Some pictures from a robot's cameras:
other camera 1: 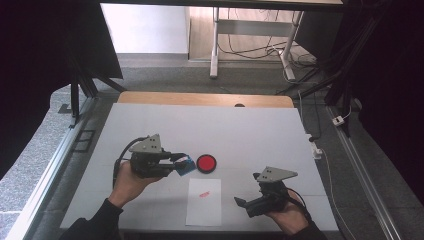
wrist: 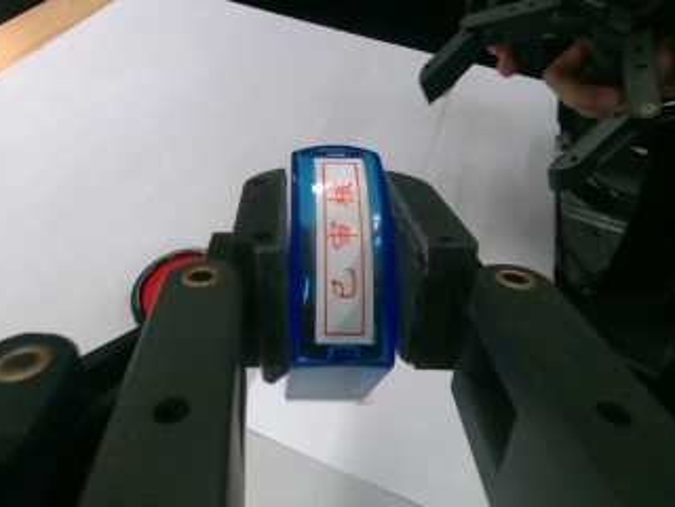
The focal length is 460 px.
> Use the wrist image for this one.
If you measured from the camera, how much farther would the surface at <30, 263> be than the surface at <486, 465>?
It's 0.198 m farther away.
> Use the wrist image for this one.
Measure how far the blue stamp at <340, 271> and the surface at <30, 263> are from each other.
I get 0.269 m.
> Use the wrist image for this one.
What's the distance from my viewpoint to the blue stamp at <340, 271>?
It's about 0.089 m away.
